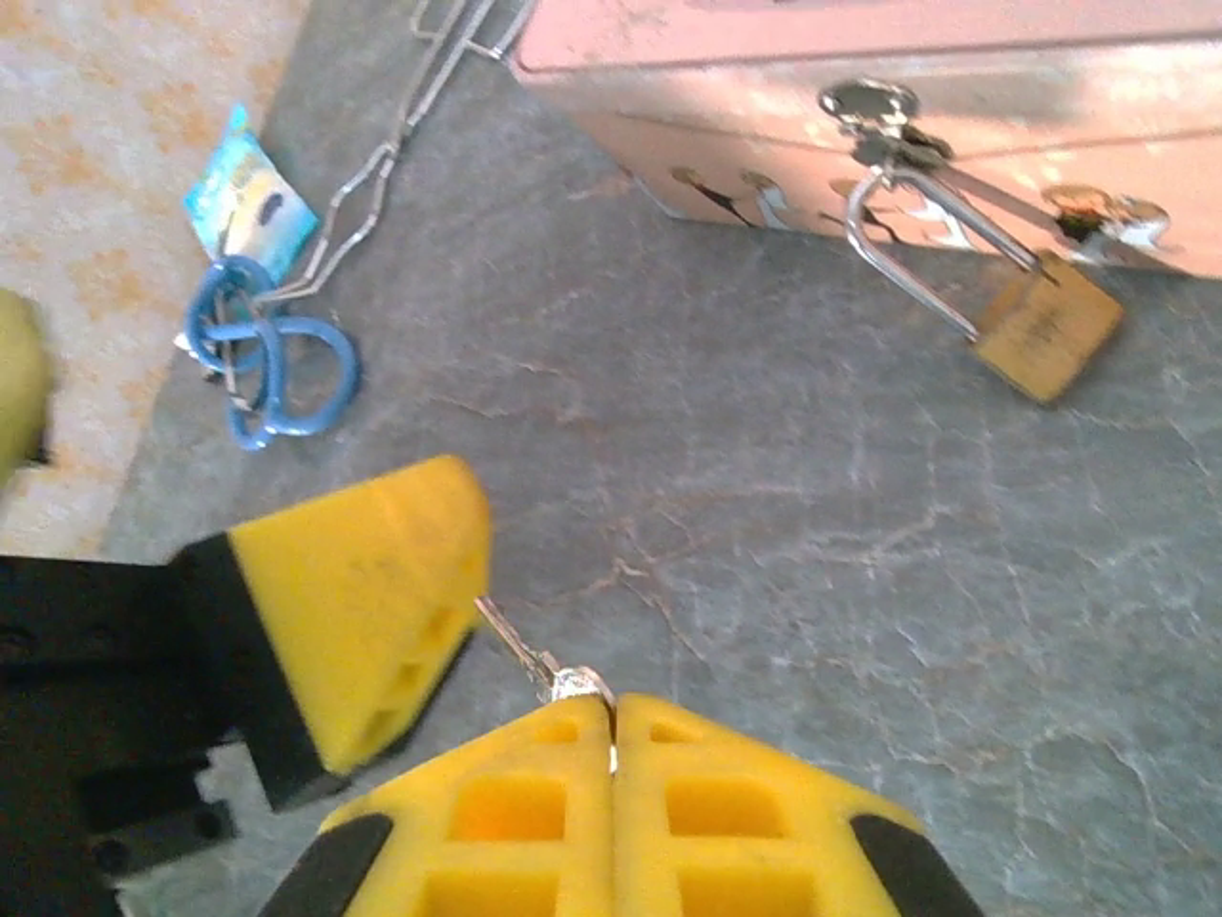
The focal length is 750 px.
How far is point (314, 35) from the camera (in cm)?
54.9
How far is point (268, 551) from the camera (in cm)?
15.7
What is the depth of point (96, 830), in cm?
12.9
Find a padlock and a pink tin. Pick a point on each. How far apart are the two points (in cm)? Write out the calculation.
Padlock: at (1037, 335), depth ~ 18.3 cm
Pink tin: at (1072, 106), depth ~ 14.0 cm
Gap in the image plane ~ 4.1 cm
Depth gap = 18.3 - 14.0 = 4.3 cm
Straight-line distance = sqrt(gap in the image plane**2 + depth gap**2) = sqrt(4.1**2 + 4.3**2) = 5.9 cm
